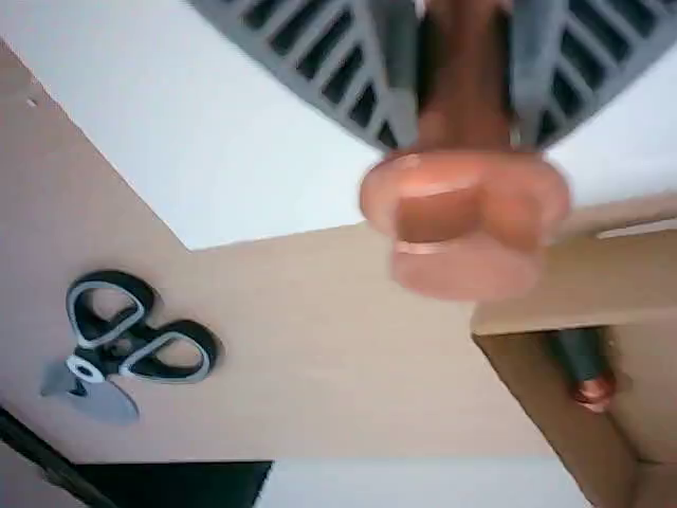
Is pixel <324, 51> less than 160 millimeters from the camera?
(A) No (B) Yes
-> B
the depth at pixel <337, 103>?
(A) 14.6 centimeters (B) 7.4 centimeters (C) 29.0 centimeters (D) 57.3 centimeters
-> B
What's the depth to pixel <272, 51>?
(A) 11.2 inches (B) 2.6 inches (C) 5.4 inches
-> B
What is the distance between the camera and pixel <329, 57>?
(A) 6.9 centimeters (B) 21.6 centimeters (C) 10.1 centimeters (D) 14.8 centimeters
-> A
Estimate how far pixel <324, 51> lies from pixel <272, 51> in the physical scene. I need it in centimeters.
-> 0.8 centimeters
